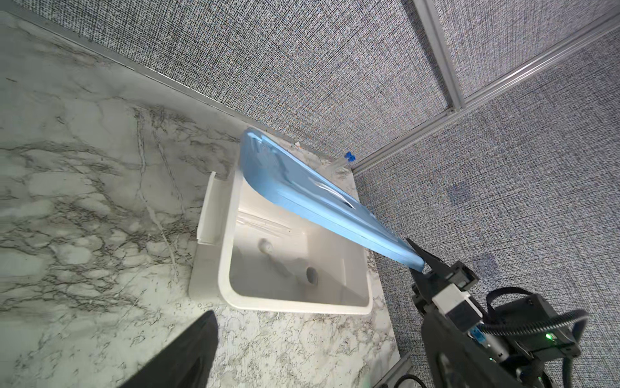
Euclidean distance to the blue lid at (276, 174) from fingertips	16 centimetres
